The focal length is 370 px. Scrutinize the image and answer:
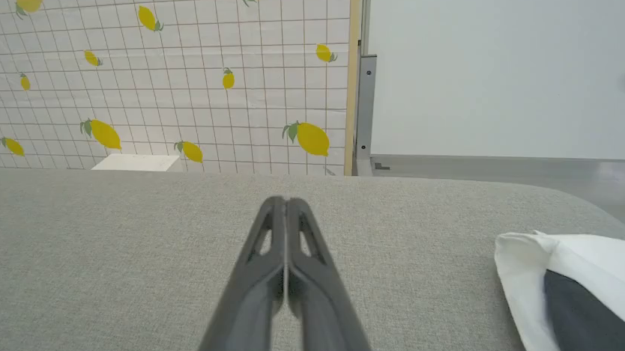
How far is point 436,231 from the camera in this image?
352 mm

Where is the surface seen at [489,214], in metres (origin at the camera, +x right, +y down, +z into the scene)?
(0.174, 0.039, 0.385)

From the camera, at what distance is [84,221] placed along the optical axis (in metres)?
0.338

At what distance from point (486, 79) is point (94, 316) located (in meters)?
0.964

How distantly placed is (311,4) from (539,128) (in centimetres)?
66.3

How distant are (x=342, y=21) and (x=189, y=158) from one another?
1.661ft

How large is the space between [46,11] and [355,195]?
34.57 inches

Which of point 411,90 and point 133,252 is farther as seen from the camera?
point 411,90

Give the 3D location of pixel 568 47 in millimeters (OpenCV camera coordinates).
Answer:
(580, -292, 893)

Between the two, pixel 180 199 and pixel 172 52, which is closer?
pixel 180 199

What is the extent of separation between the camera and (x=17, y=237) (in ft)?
1.036

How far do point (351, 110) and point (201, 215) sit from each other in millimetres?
558

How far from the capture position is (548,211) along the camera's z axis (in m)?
0.397

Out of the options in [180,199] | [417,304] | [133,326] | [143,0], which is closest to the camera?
[133,326]

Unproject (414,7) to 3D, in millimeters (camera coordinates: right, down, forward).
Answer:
(231, -386, 875)

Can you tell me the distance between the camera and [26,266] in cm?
28.1

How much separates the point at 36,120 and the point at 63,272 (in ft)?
2.975

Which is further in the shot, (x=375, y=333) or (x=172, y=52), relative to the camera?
(x=172, y=52)

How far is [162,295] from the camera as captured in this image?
0.261m

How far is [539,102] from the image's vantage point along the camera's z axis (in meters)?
0.959

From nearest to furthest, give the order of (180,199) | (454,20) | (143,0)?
(180,199) → (143,0) → (454,20)

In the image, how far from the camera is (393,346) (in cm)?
24.2

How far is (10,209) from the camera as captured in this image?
35.7 cm
